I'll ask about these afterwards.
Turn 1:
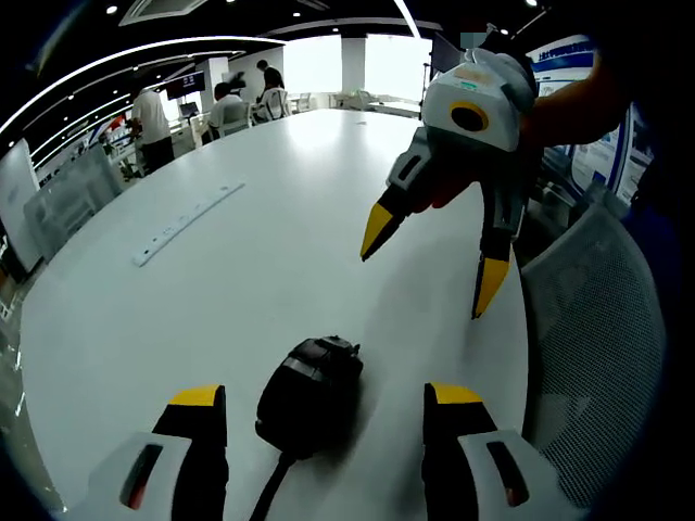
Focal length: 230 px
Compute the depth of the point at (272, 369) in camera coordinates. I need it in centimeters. The estimated depth of the point at (272, 369) from the camera is 19.8 cm.
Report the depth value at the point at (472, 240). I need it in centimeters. The photo places the point at (472, 240) at a depth of 33.9 cm.
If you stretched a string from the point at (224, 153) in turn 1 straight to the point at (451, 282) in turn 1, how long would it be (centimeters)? A straight line from the point at (224, 153) in turn 1 to the point at (451, 282) in turn 1 would be 81.8 cm long.
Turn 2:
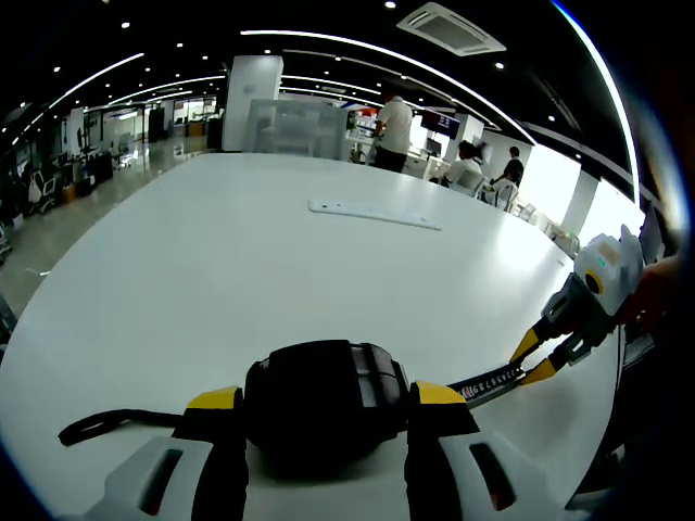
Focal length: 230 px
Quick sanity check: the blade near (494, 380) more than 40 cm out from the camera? No
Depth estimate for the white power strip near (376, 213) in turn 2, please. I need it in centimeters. The white power strip near (376, 213) in turn 2 appears at a camera distance of 46.5 cm.
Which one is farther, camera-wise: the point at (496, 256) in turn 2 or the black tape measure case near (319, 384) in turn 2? Of the point at (496, 256) in turn 2 and the black tape measure case near (319, 384) in turn 2, the more remote from the camera is the point at (496, 256) in turn 2.
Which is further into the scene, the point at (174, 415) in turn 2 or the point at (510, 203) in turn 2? Between the point at (174, 415) in turn 2 and the point at (510, 203) in turn 2, the greater distance from the camera belongs to the point at (510, 203) in turn 2.
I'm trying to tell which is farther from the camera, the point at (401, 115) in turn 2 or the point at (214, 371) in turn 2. Comparing the point at (401, 115) in turn 2 with the point at (214, 371) in turn 2, the object at greater depth is the point at (401, 115) in turn 2.
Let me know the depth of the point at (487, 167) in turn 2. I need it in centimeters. The point at (487, 167) in turn 2 appears at a camera distance of 480.6 cm.
